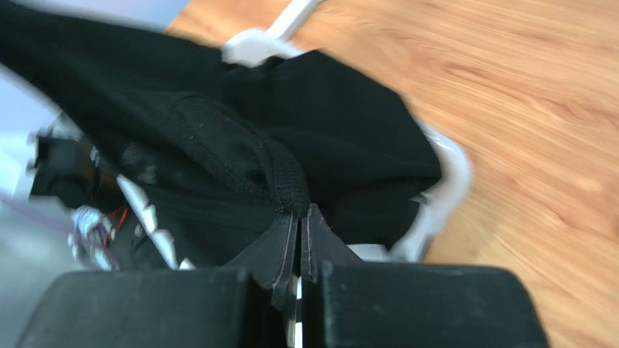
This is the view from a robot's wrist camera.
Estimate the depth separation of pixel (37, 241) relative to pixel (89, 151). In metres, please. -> 0.107 m.
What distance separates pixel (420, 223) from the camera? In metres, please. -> 0.241 m.
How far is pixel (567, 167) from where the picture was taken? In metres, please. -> 0.347 m.
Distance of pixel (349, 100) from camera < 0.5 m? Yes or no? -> Yes.
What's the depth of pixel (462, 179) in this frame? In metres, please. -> 0.269 m.
